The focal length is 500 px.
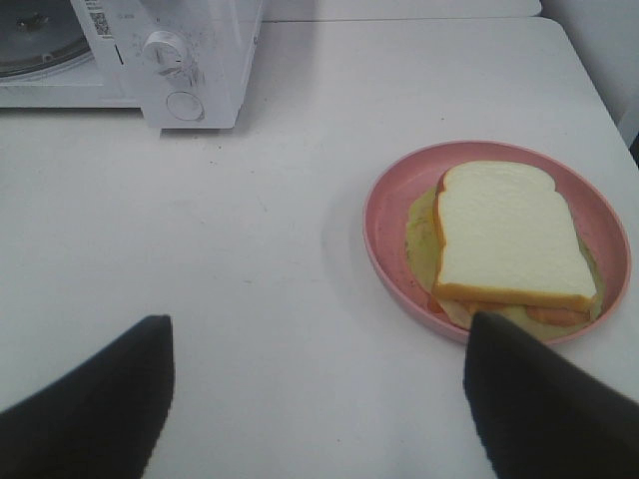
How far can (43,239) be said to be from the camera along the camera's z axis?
1.512 ft

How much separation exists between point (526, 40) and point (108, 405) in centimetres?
68.9

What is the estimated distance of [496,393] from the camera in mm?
104

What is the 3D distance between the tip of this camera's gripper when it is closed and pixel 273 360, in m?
0.268

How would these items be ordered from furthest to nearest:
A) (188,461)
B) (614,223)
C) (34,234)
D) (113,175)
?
(113,175) → (34,234) → (614,223) → (188,461)

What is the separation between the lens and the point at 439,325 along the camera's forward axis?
0.362 metres

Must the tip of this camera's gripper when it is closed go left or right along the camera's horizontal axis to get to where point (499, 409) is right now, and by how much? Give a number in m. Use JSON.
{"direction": "right", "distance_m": 0.037}

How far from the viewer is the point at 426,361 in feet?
1.218

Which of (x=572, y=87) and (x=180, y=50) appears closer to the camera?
(x=180, y=50)

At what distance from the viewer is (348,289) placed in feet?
1.356

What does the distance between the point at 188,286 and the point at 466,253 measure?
22.8 cm

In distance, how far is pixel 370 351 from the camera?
1.238 ft

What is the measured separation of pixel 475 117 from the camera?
1.807 ft

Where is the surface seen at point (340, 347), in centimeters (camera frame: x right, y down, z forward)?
(1.6, 9.7, 38.1)

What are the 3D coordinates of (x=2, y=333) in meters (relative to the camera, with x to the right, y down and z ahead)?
(-0.251, 0.089, 0.399)

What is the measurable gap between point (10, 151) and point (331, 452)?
45.8cm

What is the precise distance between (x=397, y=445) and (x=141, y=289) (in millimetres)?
238

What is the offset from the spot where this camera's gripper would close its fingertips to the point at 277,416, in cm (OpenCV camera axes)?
(-3.0, 10.5, 22.9)

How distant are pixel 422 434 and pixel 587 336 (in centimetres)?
15.0

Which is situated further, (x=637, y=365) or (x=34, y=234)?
(x=34, y=234)

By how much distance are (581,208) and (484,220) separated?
0.111m

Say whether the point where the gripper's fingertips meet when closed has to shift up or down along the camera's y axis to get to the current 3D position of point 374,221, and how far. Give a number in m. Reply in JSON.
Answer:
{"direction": "up", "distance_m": 0.031}

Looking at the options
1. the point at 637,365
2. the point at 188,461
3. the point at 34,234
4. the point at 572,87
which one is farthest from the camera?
the point at 572,87

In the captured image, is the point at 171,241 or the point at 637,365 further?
the point at 171,241

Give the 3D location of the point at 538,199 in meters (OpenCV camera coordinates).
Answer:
(0.176, -0.017, 0.403)

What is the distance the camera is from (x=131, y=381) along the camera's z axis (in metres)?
0.094

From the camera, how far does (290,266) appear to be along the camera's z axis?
1.411 ft
